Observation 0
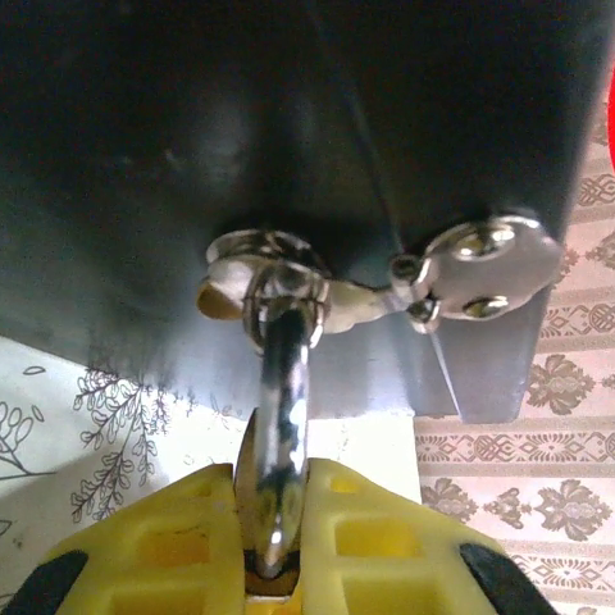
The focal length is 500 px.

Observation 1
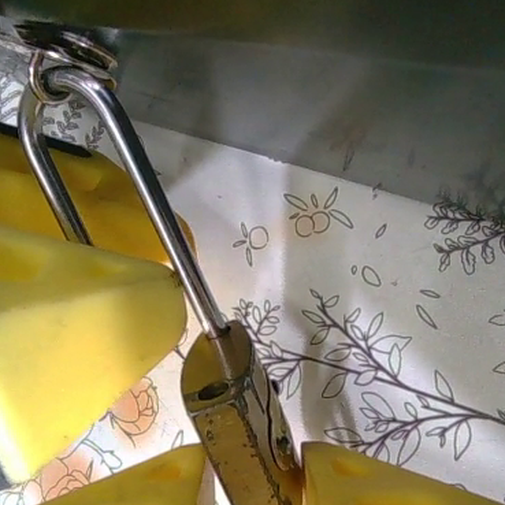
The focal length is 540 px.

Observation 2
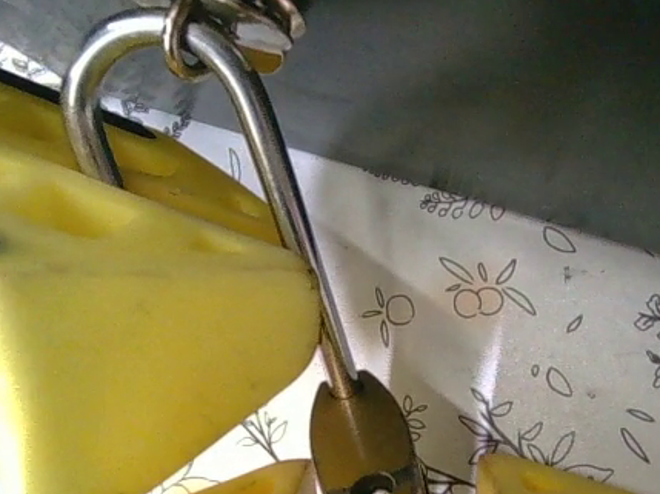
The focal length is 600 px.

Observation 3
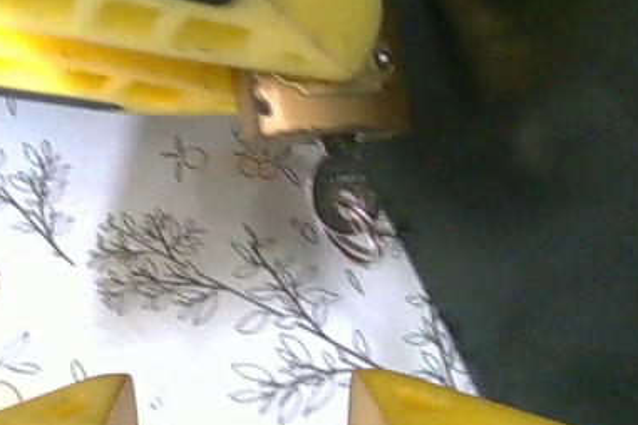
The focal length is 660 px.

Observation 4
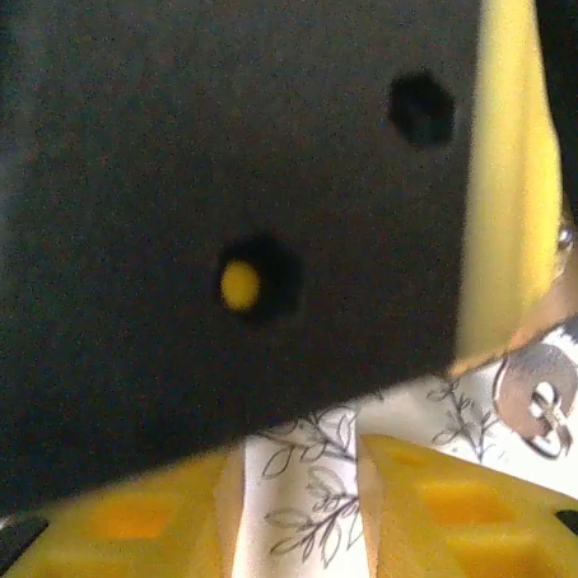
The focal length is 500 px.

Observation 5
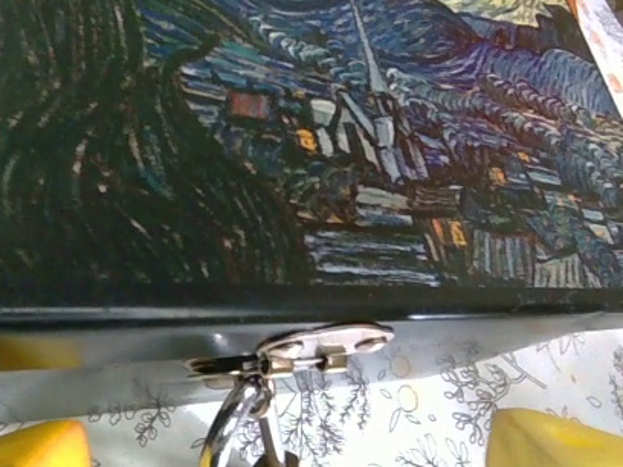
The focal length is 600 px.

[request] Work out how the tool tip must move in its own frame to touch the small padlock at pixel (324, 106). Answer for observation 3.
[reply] 1.3 centimetres right, then 3.5 centimetres up, then 2.8 centimetres forward
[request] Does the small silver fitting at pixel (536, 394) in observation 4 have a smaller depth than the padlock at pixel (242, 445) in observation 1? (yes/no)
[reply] no
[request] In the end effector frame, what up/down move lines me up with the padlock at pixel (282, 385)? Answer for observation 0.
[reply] 3.7 centimetres up
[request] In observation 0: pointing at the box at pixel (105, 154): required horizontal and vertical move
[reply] 1.7 centimetres left, then 6.4 centimetres up
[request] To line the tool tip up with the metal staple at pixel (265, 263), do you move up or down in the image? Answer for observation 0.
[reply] up
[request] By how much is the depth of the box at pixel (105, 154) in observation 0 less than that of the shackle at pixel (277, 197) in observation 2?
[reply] 2.6 centimetres
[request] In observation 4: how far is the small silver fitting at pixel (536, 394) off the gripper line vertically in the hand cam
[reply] 0.4 centimetres up
